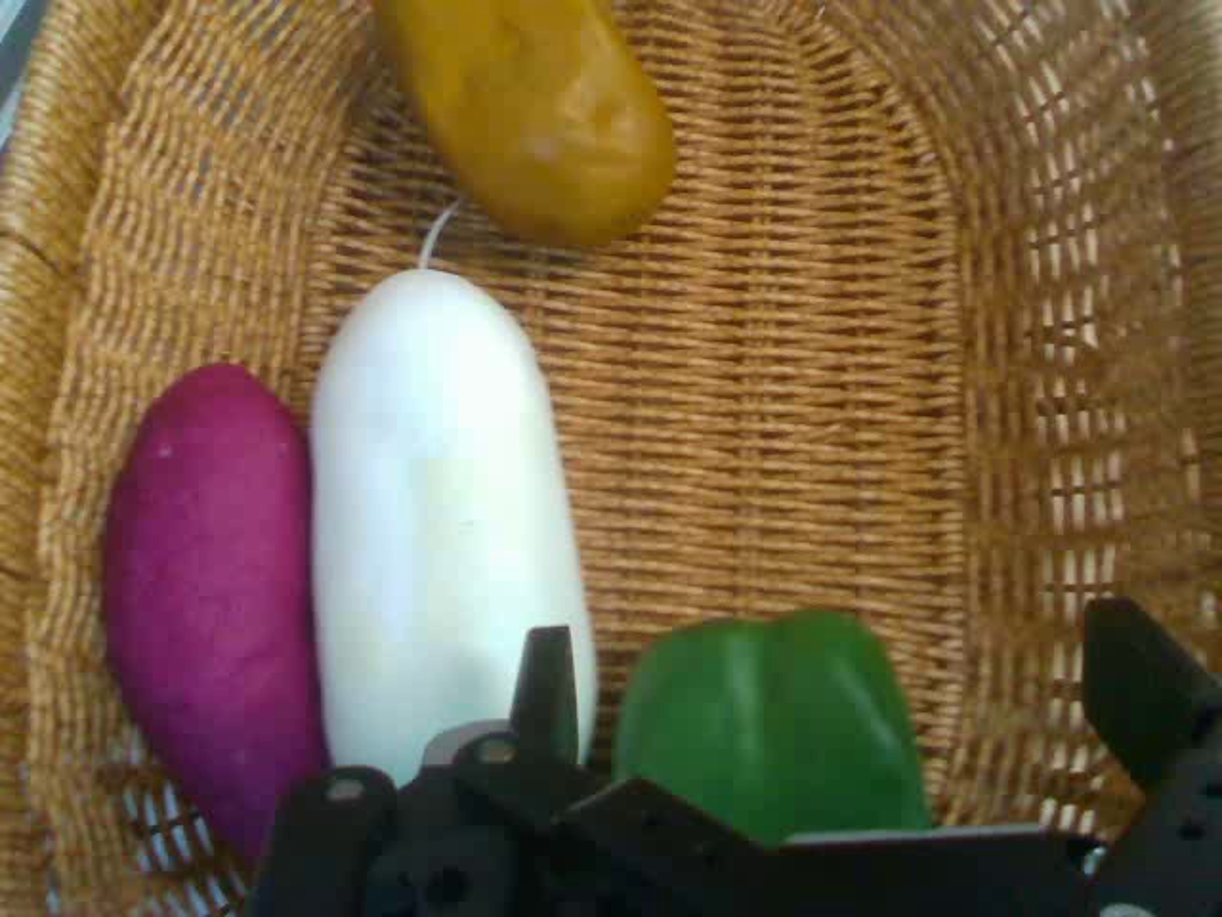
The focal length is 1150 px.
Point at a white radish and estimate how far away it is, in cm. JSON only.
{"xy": [443, 516], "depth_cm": 24.6}
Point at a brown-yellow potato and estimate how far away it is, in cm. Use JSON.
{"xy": [527, 113], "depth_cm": 26.3}
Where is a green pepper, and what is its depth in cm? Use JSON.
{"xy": [774, 726], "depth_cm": 22.5}
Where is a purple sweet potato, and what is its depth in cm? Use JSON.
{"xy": [209, 583], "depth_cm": 23.8}
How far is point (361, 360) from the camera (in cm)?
25.8
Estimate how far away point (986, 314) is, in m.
0.293
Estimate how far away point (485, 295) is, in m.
0.279
